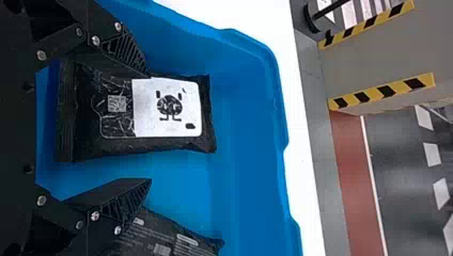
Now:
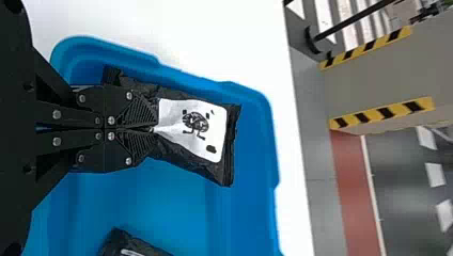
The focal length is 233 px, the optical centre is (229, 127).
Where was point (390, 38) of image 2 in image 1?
[391, 14]
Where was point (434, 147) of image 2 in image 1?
[431, 128]
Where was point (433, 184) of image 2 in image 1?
[429, 163]
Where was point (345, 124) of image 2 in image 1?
[345, 104]
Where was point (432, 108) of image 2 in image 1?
[433, 84]
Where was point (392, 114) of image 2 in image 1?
[392, 92]
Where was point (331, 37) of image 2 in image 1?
[330, 16]
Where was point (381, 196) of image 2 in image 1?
[380, 176]
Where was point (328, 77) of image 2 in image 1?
[327, 57]
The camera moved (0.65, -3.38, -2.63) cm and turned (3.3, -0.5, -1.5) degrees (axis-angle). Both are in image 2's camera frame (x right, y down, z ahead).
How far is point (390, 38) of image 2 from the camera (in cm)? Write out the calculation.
Match in image 1: (391, 14)
Lens distortion: small
With the camera's turn undone = (391, 14) rotated by (-3.3, 0.5, 1.5) degrees = (393, 34)
Shift in y = 34 − 38 = -4 px, too small to triangulate
Depth by eye ≈ 192.8 cm
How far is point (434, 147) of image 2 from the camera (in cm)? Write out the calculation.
Match in image 1: (431, 128)
Lens distortion: small
With the camera's turn undone = (431, 128) rotated by (-3.3, 0.5, 1.5) degrees = (435, 147)
Shift in x = 435 − 434 = 1 px, too small to triangulate
Depth by eye ≈ 569.8 cm
